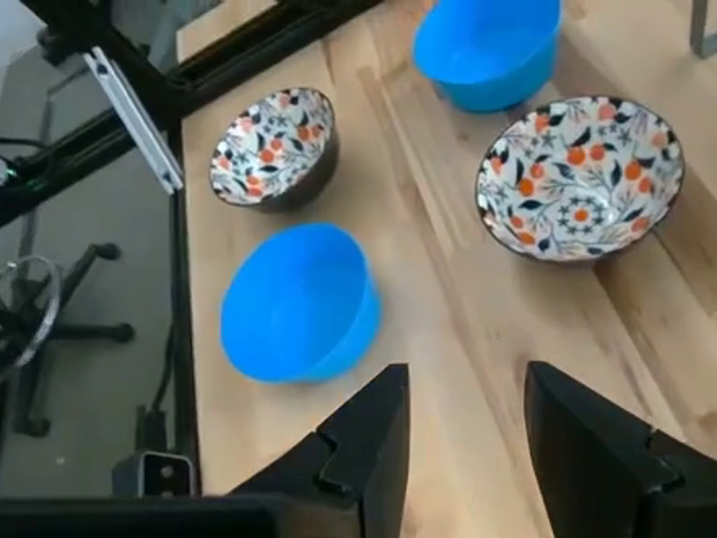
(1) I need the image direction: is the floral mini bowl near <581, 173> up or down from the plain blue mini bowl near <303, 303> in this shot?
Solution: up
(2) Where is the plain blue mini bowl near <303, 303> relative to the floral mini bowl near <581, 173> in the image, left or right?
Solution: left
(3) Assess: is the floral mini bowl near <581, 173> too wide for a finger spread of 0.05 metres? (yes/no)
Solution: yes
